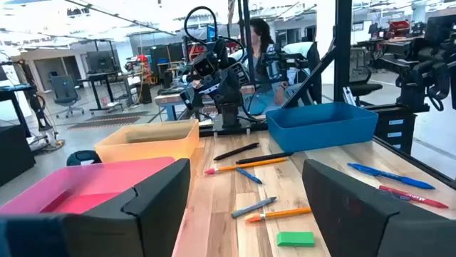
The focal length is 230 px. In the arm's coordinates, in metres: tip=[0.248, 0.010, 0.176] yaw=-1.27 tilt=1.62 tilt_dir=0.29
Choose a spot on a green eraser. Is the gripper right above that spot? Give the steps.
Green eraser: at (288, 238)
Spot straight below the gripper: below the image
Offset right in the image ≈ 0.048 m
Offset up in the image ≈ 0.160 m
Image right, in the arm's axes = (cos(yaw), sin(yaw)) = (cos(-1.27), sin(-1.27)) = (0.296, -0.955)
Image up, in the arm's axes = (-sin(yaw), cos(yaw)) = (0.955, 0.296)
Move = offset right × image right + offset up × image up = 0.048 × (0.296, -0.955) + 0.160 × (0.955, 0.296) = (0.167, 0.002) m
New position = tip + move = (0.248, 0.010) + (0.167, 0.002) = (0.415, 0.012) m
Length of the move = √(0.167² + 0.002²) = 0.167 m
Lined up (within 0.02 m)? 0.167 ≥ 0.02, so no
